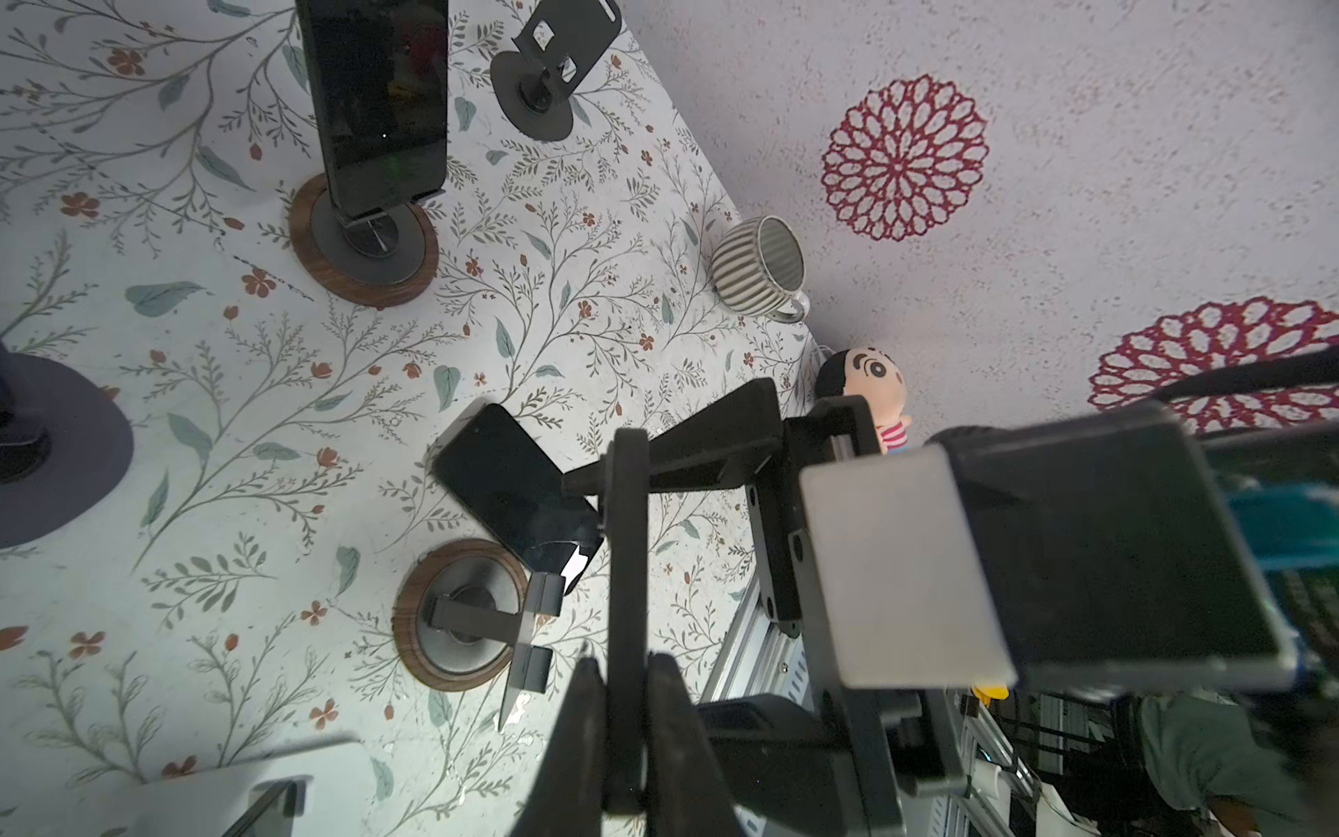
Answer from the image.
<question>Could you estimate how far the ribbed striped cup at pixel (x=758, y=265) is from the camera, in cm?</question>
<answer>50.2</answer>
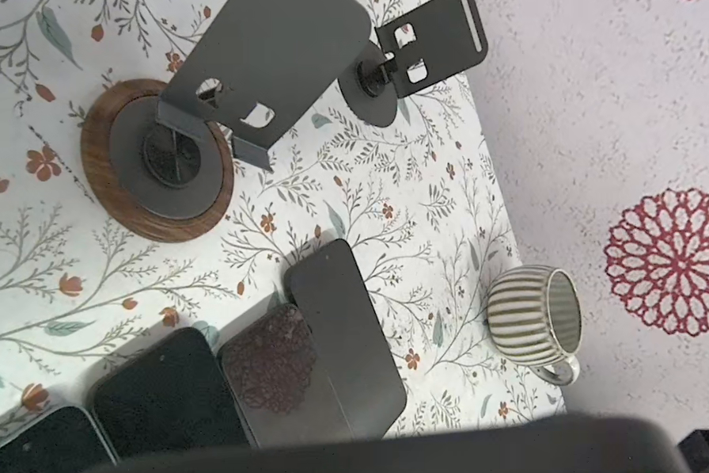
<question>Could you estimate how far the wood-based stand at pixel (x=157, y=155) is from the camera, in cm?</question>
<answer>31.0</answer>
